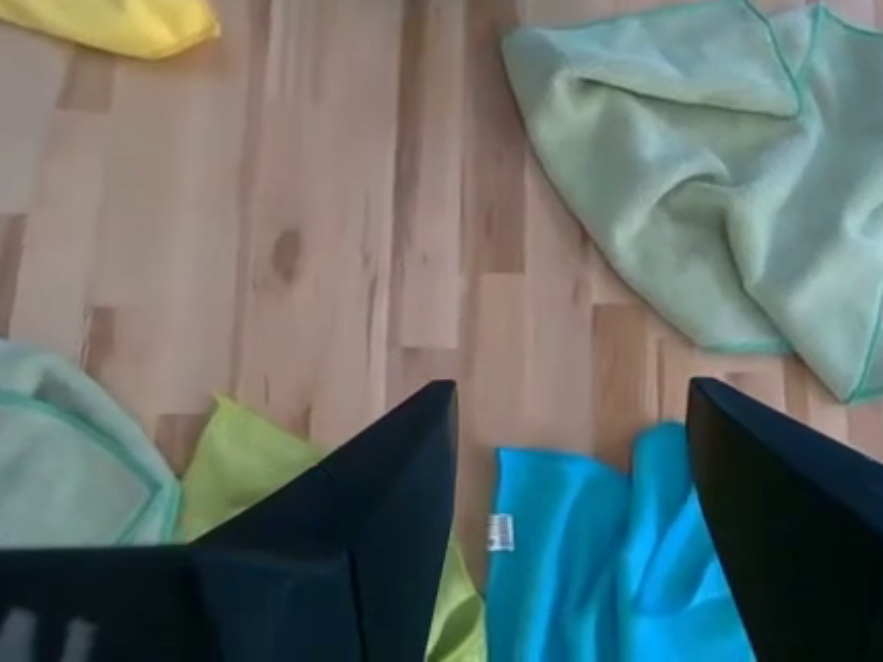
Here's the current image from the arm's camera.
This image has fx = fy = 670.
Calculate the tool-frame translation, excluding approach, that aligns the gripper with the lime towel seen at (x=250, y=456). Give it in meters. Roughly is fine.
left by 0.16 and down by 0.17
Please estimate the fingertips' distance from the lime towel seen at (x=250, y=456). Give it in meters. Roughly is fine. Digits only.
0.33
